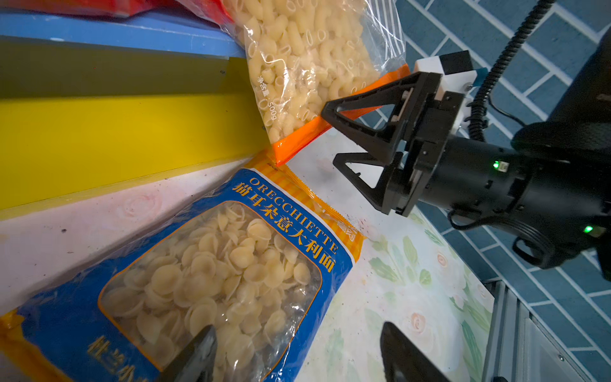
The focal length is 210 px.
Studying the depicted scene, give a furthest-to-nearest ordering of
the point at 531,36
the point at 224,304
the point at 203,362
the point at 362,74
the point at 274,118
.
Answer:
the point at 531,36 > the point at 362,74 > the point at 274,118 > the point at 224,304 > the point at 203,362

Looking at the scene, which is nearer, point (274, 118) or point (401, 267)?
point (274, 118)

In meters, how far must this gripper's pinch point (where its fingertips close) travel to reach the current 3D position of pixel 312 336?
0.11

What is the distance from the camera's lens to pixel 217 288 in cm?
17.0

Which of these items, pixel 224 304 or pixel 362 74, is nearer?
pixel 224 304

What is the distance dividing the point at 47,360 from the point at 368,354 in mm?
267

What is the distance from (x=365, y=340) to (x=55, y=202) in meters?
0.33

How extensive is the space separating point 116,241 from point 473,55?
0.56m

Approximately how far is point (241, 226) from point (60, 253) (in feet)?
0.47

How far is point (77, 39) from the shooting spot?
117 millimetres

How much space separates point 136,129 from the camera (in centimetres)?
24.4

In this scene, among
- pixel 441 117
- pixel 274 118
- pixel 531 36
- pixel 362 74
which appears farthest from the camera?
pixel 531 36

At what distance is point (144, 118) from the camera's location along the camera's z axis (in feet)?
0.84

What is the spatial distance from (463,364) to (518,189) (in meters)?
0.28

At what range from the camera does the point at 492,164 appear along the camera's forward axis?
0.14 m

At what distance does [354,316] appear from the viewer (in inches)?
10.25

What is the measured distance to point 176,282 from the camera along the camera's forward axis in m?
0.16

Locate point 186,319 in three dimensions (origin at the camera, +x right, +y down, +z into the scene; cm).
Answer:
(-7.9, 7.4, 15.3)

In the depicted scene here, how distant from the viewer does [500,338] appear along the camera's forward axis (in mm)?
356

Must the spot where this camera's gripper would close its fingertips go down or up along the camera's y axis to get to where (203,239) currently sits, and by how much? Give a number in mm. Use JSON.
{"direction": "up", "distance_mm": 26}

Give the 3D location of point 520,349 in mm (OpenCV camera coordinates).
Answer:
(380, 222, 362)

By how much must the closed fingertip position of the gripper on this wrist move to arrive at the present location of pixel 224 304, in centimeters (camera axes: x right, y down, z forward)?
(-5.5, 1.9, 7.2)

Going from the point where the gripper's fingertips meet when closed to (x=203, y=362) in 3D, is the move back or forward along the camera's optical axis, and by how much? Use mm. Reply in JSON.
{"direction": "back", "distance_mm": 17}

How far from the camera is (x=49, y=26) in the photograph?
10.8cm

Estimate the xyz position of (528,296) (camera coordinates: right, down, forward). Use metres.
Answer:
(0.461, 0.161, 0.425)

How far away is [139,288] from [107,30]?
14.9 cm

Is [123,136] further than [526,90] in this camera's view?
No
